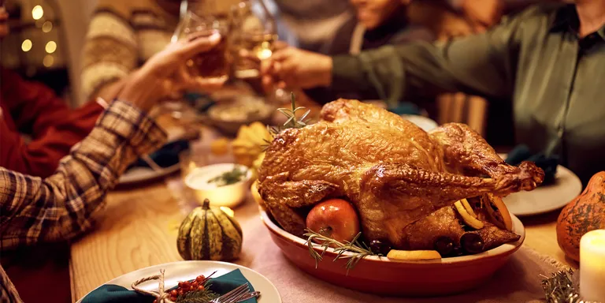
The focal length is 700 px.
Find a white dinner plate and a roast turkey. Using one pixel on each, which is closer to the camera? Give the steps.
White dinner plate: pixel (545, 195), depth ≈ 114.4 cm
Roast turkey: pixel (381, 170), depth ≈ 89.1 cm
Comparison: 89.1 < 114.4
Closer to the camera: roast turkey
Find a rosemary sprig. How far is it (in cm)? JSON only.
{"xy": [339, 248], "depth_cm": 90.5}
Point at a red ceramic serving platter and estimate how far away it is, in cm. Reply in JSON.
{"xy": [398, 271], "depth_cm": 89.0}
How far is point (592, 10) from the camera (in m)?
1.278
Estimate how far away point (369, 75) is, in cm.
161.3
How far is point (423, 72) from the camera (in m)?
1.592
